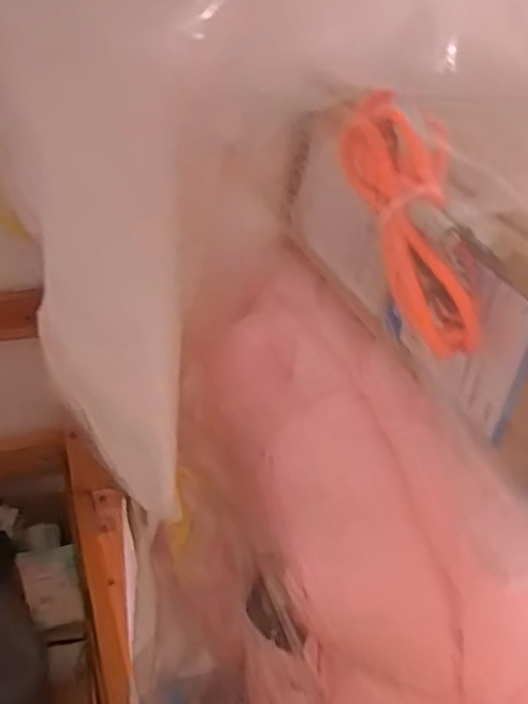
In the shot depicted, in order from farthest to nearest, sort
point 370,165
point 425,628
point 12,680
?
point 12,680 → point 425,628 → point 370,165

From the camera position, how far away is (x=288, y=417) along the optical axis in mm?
400

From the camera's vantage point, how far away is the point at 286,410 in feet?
1.314

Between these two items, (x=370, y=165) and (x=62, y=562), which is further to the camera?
(x=62, y=562)

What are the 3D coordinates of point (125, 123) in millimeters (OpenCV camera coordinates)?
(-135, -224, 703)

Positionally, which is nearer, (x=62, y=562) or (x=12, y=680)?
(x=12, y=680)

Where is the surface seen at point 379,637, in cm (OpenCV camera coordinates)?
(5.5, 13.6, 33.9)

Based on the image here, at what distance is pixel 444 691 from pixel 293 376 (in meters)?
0.172

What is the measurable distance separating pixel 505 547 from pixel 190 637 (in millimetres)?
442

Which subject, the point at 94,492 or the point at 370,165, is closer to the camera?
the point at 370,165

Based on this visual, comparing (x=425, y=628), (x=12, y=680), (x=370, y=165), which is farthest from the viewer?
(x=12, y=680)

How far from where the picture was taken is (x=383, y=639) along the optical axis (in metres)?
0.338

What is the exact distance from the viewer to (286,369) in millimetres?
397

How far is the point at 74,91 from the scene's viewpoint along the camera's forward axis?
68.2 cm

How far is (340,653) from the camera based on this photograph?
14.37 inches

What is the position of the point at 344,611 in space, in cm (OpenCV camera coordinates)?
(4.0, 12.7, 34.9)

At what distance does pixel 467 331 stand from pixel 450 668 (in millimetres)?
164

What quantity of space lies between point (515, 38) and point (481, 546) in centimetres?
36.1

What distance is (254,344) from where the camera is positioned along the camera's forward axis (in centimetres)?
41.3

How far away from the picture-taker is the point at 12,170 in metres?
0.775

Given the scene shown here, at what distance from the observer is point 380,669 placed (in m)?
0.345

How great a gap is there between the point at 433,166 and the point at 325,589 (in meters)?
0.209

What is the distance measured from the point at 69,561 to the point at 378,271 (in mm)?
788
